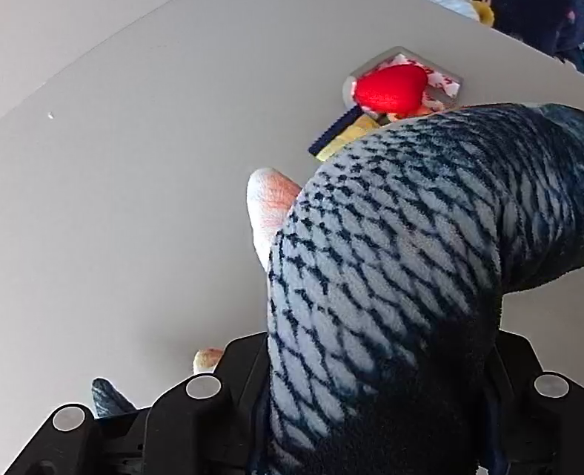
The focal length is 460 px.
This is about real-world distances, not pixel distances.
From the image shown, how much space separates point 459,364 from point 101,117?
324mm

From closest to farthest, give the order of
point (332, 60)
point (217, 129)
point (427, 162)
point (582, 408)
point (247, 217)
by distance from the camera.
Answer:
point (582, 408)
point (427, 162)
point (247, 217)
point (217, 129)
point (332, 60)

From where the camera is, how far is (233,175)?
28.7cm

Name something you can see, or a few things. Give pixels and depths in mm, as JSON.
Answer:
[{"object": "red plush heart", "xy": [390, 87], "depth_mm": 267}, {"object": "plush fish", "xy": [416, 275], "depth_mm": 76}]

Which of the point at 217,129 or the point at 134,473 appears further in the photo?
the point at 217,129

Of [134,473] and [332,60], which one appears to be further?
[332,60]

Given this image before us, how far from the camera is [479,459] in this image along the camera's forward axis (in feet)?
0.248

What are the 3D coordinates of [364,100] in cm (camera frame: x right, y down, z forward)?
(4.4, -8.6, 27.6)

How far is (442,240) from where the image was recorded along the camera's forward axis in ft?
0.255

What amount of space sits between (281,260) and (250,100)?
257 millimetres

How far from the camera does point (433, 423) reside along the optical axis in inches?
2.83

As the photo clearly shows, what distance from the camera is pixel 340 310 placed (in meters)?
0.076

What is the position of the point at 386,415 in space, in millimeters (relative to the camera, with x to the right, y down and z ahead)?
(15, 30, 72)

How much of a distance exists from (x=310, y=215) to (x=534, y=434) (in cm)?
5.9

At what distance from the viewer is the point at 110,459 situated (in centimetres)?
7.6

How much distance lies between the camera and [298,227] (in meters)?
0.089

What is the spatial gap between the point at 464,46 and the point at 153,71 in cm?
26.6

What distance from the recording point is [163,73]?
1.132 ft
